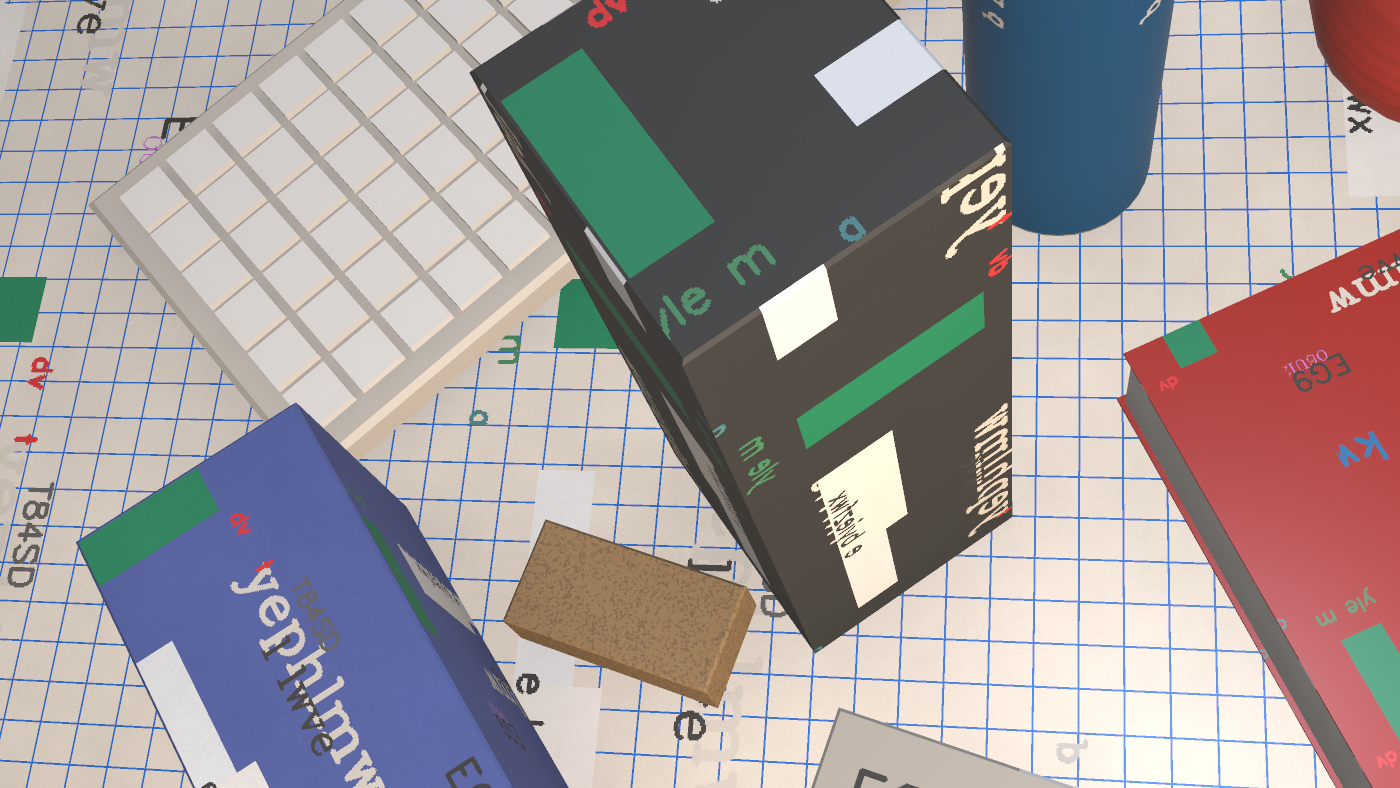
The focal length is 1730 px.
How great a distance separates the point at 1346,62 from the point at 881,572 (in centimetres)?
19.2

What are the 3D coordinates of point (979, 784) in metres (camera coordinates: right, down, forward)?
(0.063, 0.088, 0.388)

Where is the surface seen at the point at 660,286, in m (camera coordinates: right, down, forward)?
(-0.007, -0.018, 0.292)

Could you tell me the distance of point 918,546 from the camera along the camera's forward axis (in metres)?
0.454

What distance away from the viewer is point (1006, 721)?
0.465 metres

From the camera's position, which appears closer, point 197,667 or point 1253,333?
point 197,667

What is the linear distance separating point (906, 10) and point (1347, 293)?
0.559ft

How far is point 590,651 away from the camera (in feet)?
1.540

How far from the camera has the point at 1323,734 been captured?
440 mm

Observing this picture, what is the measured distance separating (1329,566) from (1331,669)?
2.6 centimetres

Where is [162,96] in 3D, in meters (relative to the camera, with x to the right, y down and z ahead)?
(-0.182, -0.101, 0.588)

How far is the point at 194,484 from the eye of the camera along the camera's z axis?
43.2 centimetres

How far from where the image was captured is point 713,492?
44.3cm

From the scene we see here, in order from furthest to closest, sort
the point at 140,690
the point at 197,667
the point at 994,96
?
the point at 140,690, the point at 994,96, the point at 197,667

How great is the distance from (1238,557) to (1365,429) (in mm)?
46

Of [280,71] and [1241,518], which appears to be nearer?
[1241,518]

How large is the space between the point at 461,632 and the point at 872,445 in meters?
0.147

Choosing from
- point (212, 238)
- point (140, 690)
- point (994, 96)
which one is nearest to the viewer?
point (994, 96)

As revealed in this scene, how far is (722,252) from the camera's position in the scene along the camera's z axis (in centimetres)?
29.2

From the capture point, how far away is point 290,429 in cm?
43.3

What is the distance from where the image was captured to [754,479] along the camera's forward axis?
34.7cm

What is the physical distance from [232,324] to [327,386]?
4.0 cm
